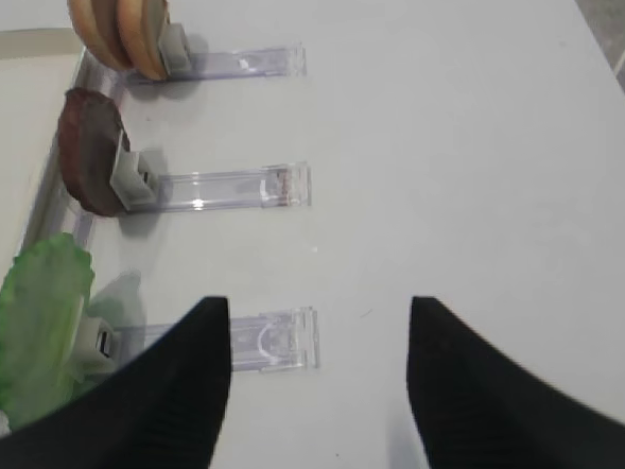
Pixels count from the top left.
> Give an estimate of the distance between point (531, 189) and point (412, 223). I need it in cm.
10 centimetres
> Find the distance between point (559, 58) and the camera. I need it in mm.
463 millimetres
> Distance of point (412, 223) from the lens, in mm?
380 millimetres
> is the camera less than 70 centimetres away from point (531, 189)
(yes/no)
yes
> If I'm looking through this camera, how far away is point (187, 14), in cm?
54 centimetres
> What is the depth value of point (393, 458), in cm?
30 centimetres
